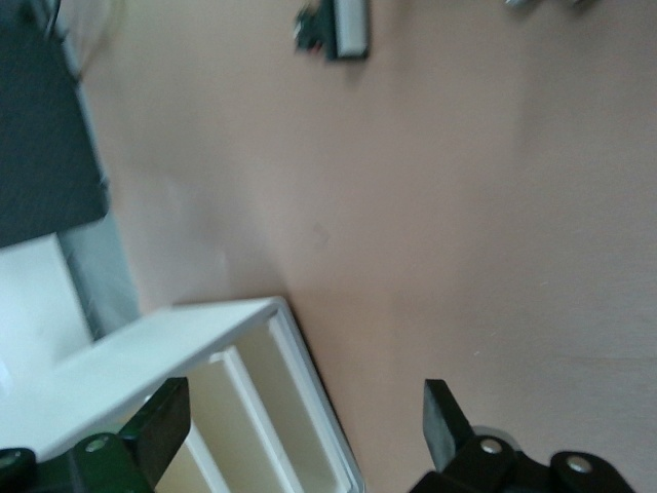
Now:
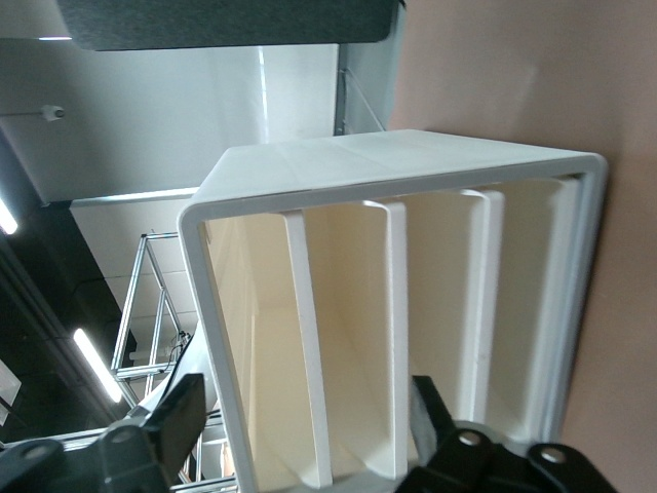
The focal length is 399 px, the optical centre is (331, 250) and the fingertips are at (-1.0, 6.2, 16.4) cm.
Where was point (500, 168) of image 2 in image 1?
[227, 332]
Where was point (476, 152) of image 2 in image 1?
[210, 323]
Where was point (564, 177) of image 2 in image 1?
[268, 316]
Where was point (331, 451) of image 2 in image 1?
out of view
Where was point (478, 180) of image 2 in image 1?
[217, 345]
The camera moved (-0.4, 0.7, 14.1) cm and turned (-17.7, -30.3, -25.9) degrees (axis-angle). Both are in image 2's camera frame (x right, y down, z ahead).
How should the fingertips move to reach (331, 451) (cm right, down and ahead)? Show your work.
Same point in image 1: out of view, so can't triangulate
Depth by eye ≈ 36.5 cm
Right of the camera ≈ -0.1 cm
Down from the camera ≈ 18.5 cm
From the fingertips = (right, down, depth) - fingertips = (-0.1, 18.5, 36.5) - (-1.0, 6.2, 16.4) = (0.9, 12.3, 20.1) cm
Between the fingers? no
